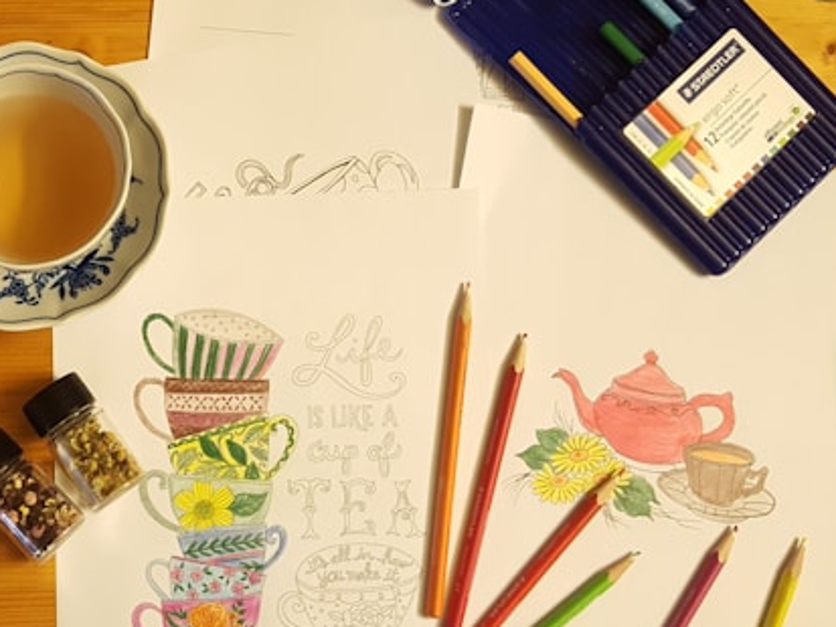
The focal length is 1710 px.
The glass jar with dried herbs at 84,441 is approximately 31mm in width.
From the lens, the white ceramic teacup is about 848mm away.
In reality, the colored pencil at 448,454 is 8mm wide.
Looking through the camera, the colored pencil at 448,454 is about 870mm away.
